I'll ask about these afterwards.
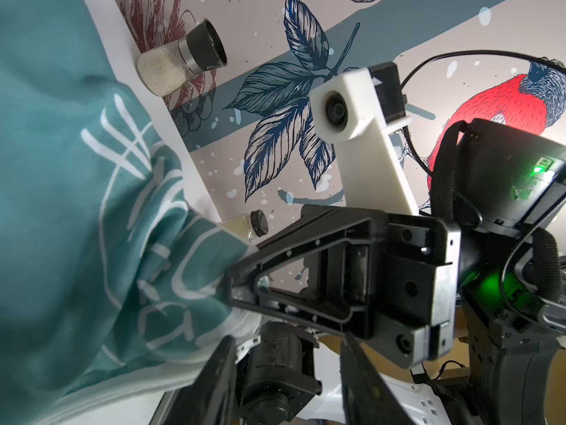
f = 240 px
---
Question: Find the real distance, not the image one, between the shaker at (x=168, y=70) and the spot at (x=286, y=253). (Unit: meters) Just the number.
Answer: 0.394

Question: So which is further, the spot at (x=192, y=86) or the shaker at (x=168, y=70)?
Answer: spot at (x=192, y=86)

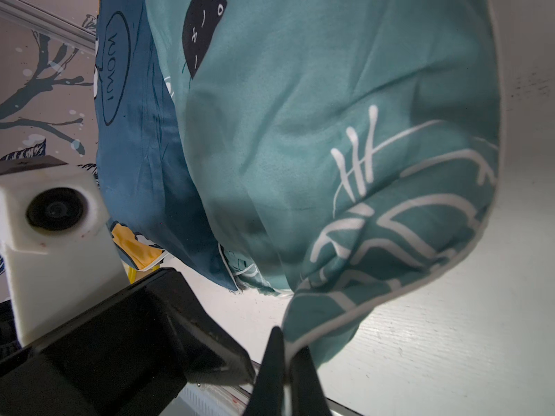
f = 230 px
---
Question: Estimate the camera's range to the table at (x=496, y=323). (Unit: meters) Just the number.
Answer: 0.182

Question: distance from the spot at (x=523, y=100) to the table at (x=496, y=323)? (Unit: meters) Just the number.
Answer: 0.166

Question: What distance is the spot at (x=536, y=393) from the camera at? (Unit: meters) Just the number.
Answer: 0.167

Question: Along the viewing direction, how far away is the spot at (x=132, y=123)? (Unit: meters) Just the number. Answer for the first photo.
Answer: 0.119

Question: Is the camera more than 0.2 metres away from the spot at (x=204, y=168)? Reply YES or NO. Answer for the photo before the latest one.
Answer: YES.

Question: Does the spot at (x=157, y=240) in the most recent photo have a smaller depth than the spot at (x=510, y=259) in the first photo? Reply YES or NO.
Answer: NO.

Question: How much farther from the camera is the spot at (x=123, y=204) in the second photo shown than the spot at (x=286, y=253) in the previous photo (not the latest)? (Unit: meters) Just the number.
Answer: 0.282

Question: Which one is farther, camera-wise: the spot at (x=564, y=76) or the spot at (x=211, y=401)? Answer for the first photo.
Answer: spot at (x=564, y=76)

